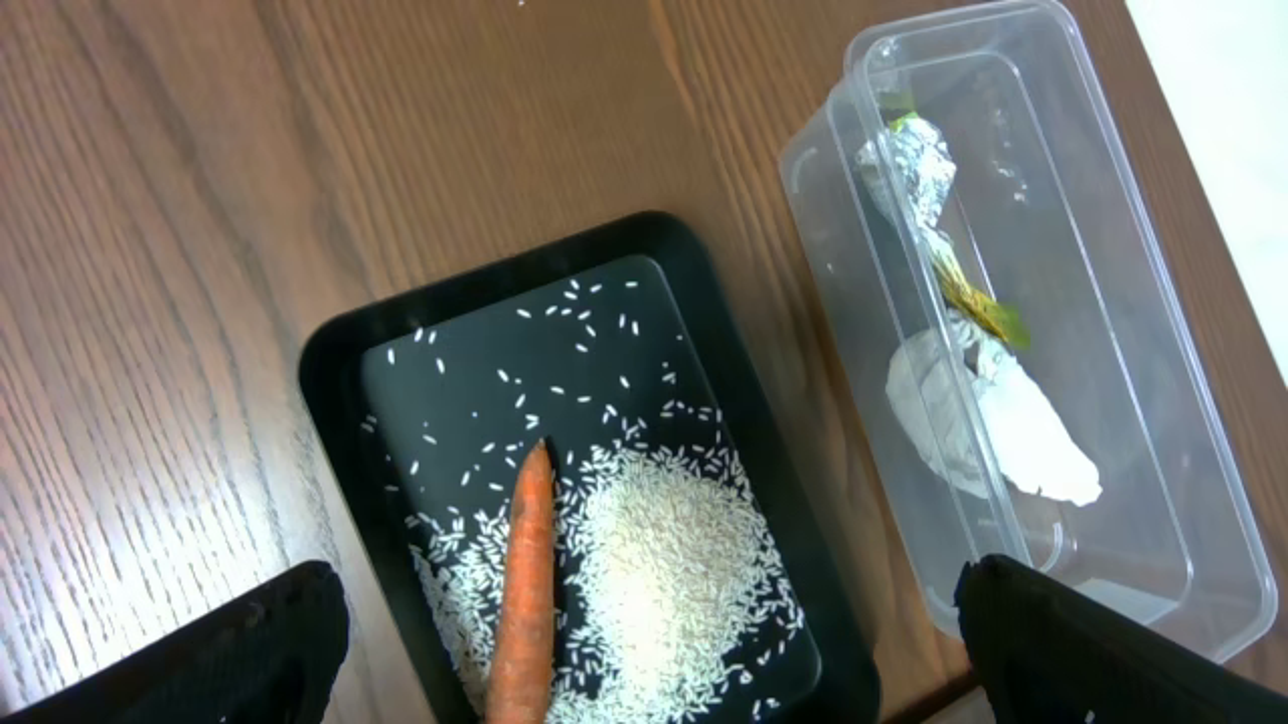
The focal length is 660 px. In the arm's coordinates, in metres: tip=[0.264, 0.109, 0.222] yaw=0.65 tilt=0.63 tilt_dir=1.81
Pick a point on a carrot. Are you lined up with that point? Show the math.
Carrot: pixel (526, 636)
Where the gripper would land if lowered straight down: (514, 488)
Error right in the image ≈ 0.006 m
Error up in the image ≈ -0.063 m
Image right, in the arm's axes = (cos(yaw), sin(yaw)) = (cos(0.65), sin(0.65)) = (0.796, 0.605)
Image up, in the arm's axes = (-sin(yaw), cos(yaw)) = (-0.605, 0.796)
Move = error right · image right + error up · image up = 0.006 · (0.796, 0.605) + (-0.063) · (-0.605, 0.796) = (0.043, -0.047) m
New position = tip + move = (0.264, 0.109) + (0.043, -0.047) = (0.307, 0.062) m
Distance to move = √(0.043² + (-0.047)²) = 0.064 m
Lined up (within 0.02 m)? 0.064 ≥ 0.02, so no
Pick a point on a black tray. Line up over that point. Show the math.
Black tray: pixel (640, 252)
Where the gripper would land if lowered straight down: (514, 488)
Error right in the image ≈ 0.060 m
Error up in the image ≈ 0.119 m
Image right, in the arm's axes = (cos(yaw), sin(yaw)) = (cos(0.65), sin(0.65)) = (0.796, 0.605)
Image up, in the arm's axes = (-sin(yaw), cos(yaw)) = (-0.605, 0.796)
Move = error right · image right + error up · image up = 0.060 · (0.796, 0.605) + 0.119 · (-0.605, 0.796) = (-0.024, 0.131) m
New position = tip + move = (0.264, 0.109) + (-0.024, 0.131) = (0.240, 0.240) m
Distance to move = √((-0.024)² + 0.131²) = 0.133 m
Already lined up (within 0.02 m)? 0.133 ≥ 0.02, so no
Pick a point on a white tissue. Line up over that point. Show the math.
White tissue: pixel (1043, 463)
Where the gripper would land if lowered straight down: (514, 488)
Error right in the image ≈ 0.271 m
Error up in the image ≈ 0.011 m
Image right, in the arm's axes = (cos(yaw), sin(yaw)) = (cos(0.65), sin(0.65)) = (0.796, 0.605)
Image up, in the arm's axes = (-sin(yaw), cos(yaw)) = (-0.605, 0.796)
Move = error right · image right + error up · image up = 0.271 · (0.796, 0.605) + 0.011 · (-0.605, 0.796) = (0.209, 0.173) m
New position = tip + move = (0.264, 0.109) + (0.209, 0.173) = (0.473, 0.282) m
Distance to move = √(0.209² + 0.173²) = 0.271 m
Already lined up (within 0.02 m)? 0.271 ≥ 0.02, so no
